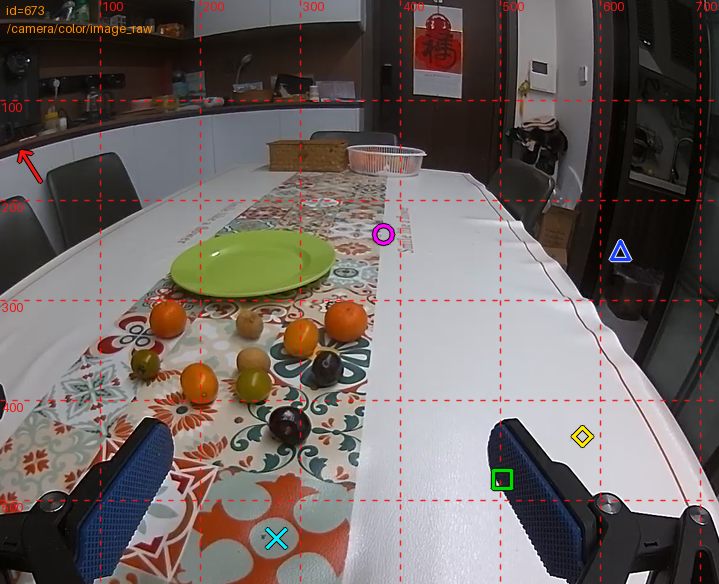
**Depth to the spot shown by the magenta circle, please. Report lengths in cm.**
65.8

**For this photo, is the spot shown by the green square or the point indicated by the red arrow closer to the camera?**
spot shown by the green square

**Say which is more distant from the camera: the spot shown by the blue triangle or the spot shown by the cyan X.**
spot shown by the blue triangle

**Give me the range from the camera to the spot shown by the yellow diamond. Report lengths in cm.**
25.9

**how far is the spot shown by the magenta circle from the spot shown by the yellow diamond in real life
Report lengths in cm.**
47.4

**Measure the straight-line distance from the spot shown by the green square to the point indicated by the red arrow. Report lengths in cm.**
137.1

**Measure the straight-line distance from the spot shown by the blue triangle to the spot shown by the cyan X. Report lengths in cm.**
233.7

